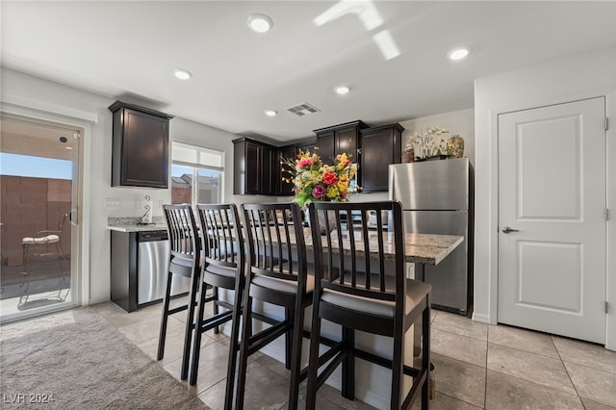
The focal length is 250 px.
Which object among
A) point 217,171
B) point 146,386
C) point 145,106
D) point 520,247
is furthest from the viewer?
point 217,171

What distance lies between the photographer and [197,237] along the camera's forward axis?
5.95 ft

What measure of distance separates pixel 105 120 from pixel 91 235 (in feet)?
4.72

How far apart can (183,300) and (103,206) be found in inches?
61.1

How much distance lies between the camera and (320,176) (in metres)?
1.82

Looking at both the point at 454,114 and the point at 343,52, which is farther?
the point at 454,114

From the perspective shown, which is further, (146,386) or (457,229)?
(457,229)

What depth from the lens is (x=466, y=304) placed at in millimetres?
2758

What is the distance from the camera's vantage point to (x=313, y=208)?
3.76ft

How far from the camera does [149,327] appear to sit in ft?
8.02

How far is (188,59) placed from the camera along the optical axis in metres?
2.34

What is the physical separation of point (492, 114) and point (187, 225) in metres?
3.09

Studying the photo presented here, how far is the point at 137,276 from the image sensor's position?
2.86 metres

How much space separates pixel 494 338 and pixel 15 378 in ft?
12.2

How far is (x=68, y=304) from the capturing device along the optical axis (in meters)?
2.89

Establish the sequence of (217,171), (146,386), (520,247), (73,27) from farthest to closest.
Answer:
1. (217,171)
2. (520,247)
3. (73,27)
4. (146,386)

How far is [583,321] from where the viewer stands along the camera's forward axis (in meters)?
2.19

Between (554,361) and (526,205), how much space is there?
132 centimetres

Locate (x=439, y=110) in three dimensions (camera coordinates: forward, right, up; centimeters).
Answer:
(348, 183, 132)

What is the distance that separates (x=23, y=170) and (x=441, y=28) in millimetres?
4252

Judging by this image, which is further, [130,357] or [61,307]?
[61,307]

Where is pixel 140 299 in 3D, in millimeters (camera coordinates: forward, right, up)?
(2887, -1937, -1093)

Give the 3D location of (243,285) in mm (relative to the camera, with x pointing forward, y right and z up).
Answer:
(1524, -396, -489)
